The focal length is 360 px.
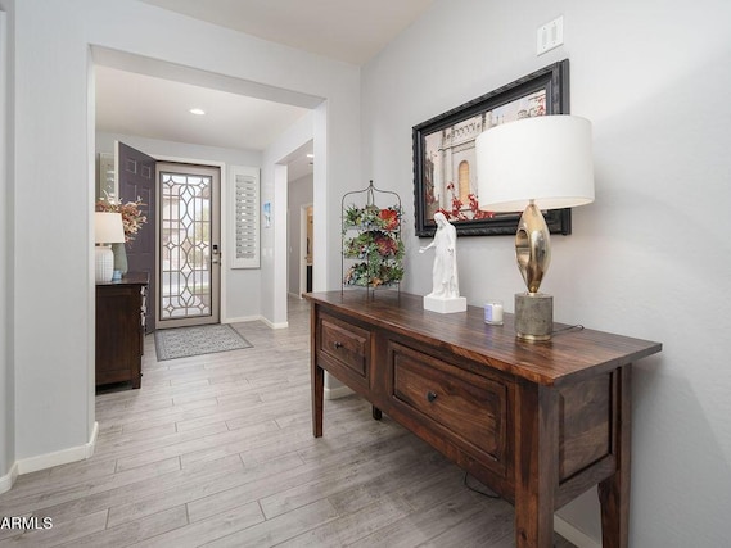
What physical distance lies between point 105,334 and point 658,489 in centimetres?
350

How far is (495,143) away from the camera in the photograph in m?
1.12

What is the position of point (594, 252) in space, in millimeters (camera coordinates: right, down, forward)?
(872, -83, 1344)

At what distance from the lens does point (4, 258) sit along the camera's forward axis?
1724 mm

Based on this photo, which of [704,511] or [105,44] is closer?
[704,511]

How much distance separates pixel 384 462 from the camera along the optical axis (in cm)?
196

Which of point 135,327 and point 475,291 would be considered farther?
point 135,327

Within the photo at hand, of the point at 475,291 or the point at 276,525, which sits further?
the point at 475,291

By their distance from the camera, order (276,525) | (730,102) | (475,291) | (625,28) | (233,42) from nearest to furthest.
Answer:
(730,102)
(625,28)
(276,525)
(475,291)
(233,42)

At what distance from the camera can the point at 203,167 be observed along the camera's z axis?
211 inches

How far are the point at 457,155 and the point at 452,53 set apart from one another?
60 cm

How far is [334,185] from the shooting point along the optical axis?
109 inches

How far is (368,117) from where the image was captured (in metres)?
2.79

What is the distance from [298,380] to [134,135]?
408 cm

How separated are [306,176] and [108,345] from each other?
531 centimetres

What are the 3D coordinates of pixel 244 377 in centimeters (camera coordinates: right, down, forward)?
(-109, 94, 321)

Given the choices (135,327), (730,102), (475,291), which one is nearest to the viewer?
(730,102)

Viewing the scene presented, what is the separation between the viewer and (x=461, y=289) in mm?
1927

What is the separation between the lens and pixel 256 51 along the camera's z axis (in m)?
2.46

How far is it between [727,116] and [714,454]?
1.00m

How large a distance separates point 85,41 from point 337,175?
162cm

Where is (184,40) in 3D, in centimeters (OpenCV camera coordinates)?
(-114, -147, 224)

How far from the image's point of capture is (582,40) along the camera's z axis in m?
1.36
